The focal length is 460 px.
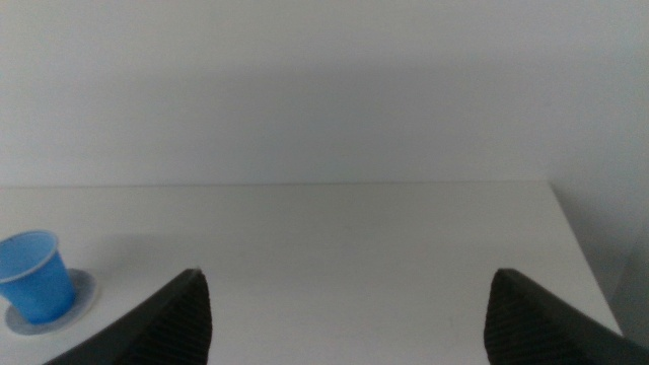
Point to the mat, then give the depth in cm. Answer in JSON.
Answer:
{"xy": [82, 297], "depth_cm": 50.3}

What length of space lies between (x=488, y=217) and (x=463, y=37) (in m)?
0.21

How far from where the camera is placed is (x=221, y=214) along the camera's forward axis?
61.5 cm

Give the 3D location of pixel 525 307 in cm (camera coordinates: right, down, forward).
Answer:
(4.4, 2.6, 9.8)

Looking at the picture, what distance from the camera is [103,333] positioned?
0.281ft

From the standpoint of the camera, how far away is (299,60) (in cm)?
54.7

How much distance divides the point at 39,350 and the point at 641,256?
74.6 cm

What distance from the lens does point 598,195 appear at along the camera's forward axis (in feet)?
2.01

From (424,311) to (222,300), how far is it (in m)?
0.21

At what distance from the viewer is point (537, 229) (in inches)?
21.08

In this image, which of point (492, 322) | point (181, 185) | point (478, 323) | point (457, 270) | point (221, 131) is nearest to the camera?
point (492, 322)

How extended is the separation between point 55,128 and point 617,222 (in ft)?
2.58

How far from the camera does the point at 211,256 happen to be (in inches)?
21.64

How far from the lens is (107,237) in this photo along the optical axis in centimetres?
59.7

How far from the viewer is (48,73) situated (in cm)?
58.5

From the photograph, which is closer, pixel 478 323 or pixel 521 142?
pixel 478 323

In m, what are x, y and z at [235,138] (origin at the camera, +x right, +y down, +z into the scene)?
(-0.111, -0.063, 0.619)

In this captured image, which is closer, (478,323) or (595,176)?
(478,323)
